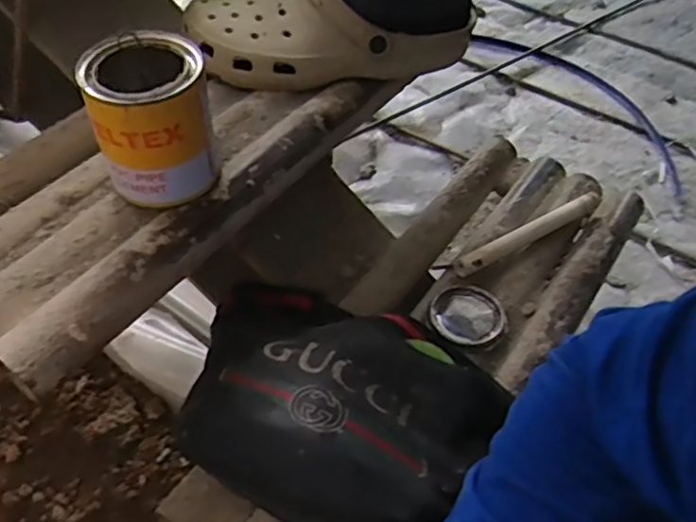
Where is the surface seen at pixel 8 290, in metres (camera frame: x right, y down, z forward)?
(-0.231, 0.020, 0.439)

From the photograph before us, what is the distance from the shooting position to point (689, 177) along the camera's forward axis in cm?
106.7

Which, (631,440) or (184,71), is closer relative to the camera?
(631,440)

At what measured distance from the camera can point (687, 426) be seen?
297 mm

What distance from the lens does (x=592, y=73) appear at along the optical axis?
128.2 cm

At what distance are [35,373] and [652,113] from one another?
115.4 cm

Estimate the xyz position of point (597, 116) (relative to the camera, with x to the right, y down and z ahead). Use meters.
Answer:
(0.467, -0.270, 1.207)

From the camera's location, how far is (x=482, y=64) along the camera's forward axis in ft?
4.321

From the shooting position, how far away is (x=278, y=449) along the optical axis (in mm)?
455

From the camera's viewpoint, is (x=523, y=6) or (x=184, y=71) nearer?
(x=184, y=71)

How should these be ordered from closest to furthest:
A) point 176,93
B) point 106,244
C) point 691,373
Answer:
1. point 691,373
2. point 176,93
3. point 106,244

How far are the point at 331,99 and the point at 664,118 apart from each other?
2.849 ft

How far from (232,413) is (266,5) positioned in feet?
1.223

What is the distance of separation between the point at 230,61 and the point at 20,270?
0.259 metres

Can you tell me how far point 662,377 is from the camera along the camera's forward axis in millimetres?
317

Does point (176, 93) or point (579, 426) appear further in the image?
point (176, 93)

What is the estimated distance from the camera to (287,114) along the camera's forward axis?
0.572 m

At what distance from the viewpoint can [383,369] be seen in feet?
1.694

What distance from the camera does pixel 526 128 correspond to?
3.896 ft

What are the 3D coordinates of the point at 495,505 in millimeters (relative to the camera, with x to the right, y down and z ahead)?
(86, 142, 374)

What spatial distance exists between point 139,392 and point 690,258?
824 millimetres

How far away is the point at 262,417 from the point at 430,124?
0.830 m

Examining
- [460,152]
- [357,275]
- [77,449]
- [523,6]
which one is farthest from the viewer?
[523,6]
